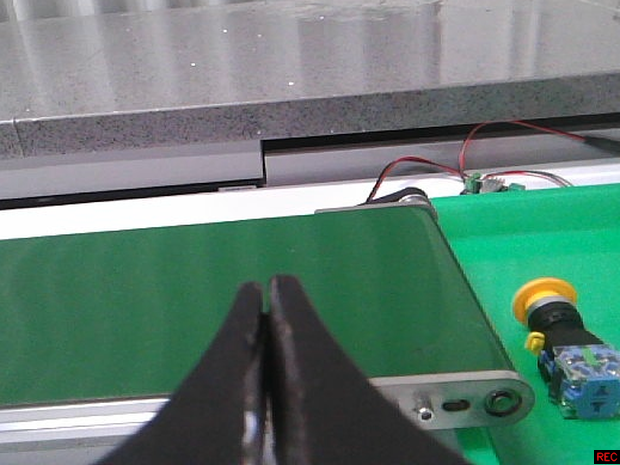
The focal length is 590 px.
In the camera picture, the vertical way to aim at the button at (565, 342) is down.
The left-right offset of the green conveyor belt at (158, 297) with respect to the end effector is six centimetres to the left.
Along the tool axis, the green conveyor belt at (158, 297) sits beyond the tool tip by eighteen centimetres.
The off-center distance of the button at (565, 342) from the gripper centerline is sixteen centimetres to the right.
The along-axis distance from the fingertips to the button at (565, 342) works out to seventeen centimetres.
